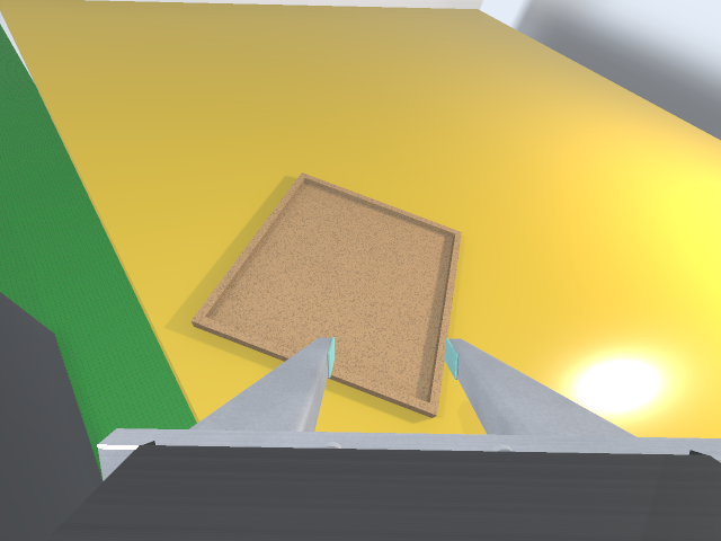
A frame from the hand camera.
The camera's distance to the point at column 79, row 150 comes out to 14.1 in.
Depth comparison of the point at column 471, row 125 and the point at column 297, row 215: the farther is the point at column 471, row 125.
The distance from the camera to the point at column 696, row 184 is 26.0 in.
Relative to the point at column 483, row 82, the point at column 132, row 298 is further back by 18.1 in.
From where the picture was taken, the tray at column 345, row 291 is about 12.5 in away.
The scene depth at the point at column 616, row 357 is 13.5 in.
